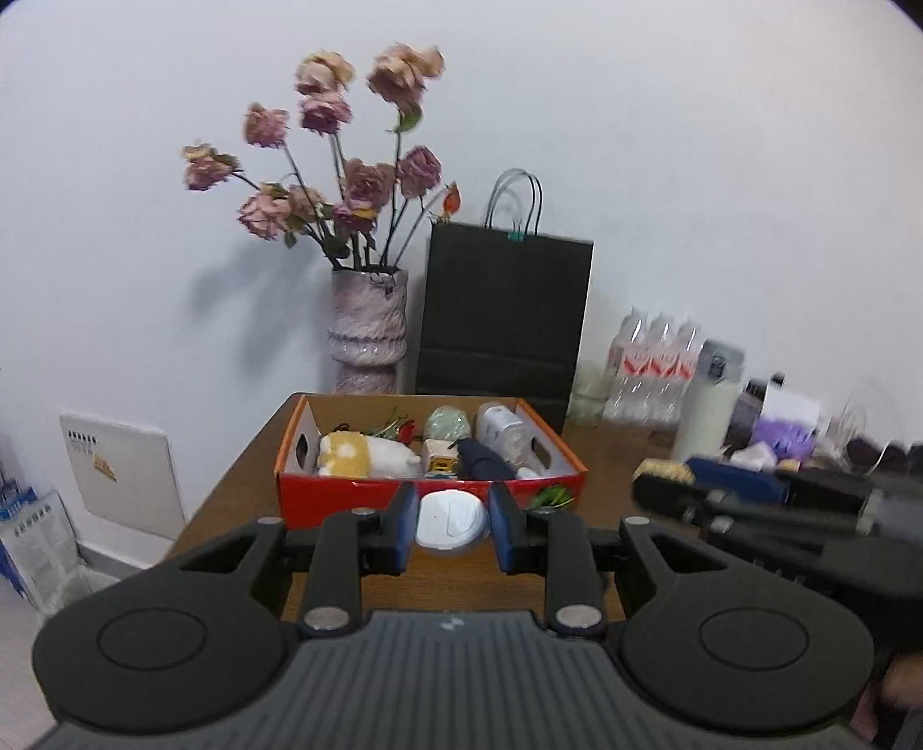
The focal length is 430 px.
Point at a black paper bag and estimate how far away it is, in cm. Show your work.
Pixel: (502, 311)
Opposite edges: (426, 280), (585, 309)
Span in the image = √((585 − 426)² + (309 − 280)²) = 162 px
True span ≈ 24.2 cm
Distance from the camera = focal length × true span ÷ span in the image = 430 × 24.2 ÷ 162 = 64.2 cm
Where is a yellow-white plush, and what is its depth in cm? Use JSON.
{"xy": [363, 455], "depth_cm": 46.0}
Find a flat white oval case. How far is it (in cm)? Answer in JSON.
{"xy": [450, 522], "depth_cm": 13.3}
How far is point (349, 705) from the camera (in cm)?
4.1
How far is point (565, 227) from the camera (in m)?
0.694
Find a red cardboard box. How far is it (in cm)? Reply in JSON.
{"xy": [323, 496], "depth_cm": 38.6}
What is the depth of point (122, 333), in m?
0.732
